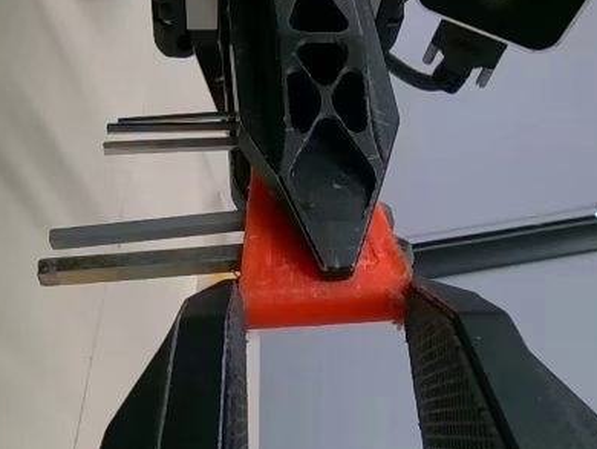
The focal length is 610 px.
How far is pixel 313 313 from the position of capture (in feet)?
0.316

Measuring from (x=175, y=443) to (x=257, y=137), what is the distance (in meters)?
0.060

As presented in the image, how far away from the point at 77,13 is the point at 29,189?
0.527 ft

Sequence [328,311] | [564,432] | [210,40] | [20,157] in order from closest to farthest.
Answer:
[564,432] → [328,311] → [210,40] → [20,157]

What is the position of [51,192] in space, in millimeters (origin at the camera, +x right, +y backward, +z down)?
(-134, -321, -18)

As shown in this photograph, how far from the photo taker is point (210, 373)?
0.226 ft

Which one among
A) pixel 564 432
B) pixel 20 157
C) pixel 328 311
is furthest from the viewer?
pixel 20 157

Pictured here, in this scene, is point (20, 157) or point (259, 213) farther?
point (20, 157)

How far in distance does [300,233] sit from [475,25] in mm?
89

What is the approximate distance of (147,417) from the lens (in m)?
0.064

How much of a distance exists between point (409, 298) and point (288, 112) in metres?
0.038

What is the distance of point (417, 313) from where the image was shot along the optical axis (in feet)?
0.301

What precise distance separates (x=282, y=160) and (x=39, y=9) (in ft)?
0.995

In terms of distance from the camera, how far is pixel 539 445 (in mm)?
62

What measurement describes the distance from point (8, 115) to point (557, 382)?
288mm

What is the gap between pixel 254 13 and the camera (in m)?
0.111

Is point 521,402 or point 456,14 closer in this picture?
point 521,402

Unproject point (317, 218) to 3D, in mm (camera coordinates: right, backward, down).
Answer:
(3, -103, -1)

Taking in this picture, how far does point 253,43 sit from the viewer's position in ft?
0.363

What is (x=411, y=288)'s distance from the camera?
96mm

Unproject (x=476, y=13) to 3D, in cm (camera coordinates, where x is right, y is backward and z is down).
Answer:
(4.4, -16.0, -5.2)

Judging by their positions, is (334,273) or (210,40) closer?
(334,273)

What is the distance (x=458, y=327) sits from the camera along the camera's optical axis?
7.8 centimetres
